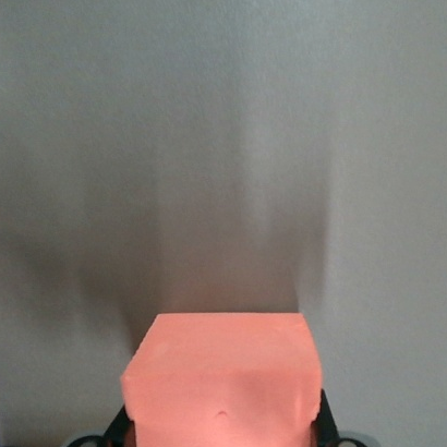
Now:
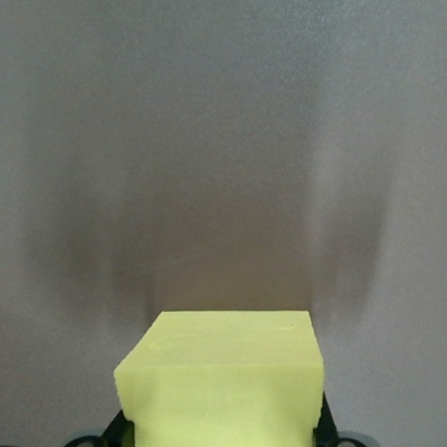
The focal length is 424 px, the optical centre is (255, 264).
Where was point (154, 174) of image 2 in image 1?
[147, 58]
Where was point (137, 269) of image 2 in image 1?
[139, 166]
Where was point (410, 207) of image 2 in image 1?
[412, 75]
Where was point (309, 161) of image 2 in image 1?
[307, 33]
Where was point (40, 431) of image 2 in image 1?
[51, 358]
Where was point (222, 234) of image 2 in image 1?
[226, 119]
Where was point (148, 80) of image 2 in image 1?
out of view
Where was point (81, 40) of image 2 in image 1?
out of view
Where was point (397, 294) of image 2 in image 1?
[406, 168]
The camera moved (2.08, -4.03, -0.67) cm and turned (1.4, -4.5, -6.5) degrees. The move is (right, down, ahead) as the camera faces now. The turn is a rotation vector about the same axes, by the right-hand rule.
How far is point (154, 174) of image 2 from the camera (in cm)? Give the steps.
Same point in image 1: (147, 58)
Lens distortion: small
With the camera's turn undone = (147, 58) rotated by (-1.4, 4.5, 6.5) degrees = (205, 65)
Parallax in y = 65 - 174 = -109 px
Pixels from centre = 65 - 264 = -199 px
Depth = (focal length · move down - pixels from centre · move ahead) / parallax = (424 · (-4.03) - (-199) · (-0.67)) / (-109) = (-1708.72 - 133.33) / (-109) = -1842.05 / (-109) = 16.9 cm
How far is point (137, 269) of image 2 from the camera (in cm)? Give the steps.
Same point in image 1: (139, 166)
Lens distortion: small
With the camera's turn undone = (139, 166) rotated by (-1.4, 4.5, 6.5) degrees = (185, 168)
Parallax in y = 168 - 269 = -101 px
Pixels from centre = 168 - 264 = -96 px
Depth = (focal length · move down - pixels from centre · move ahead) / parallax = (424 · (-4.03) - (-96) · (-0.67)) / (-101) = (-1708.72 - 64.32) / (-101) = -1773.04 / (-101) = 17.6 cm
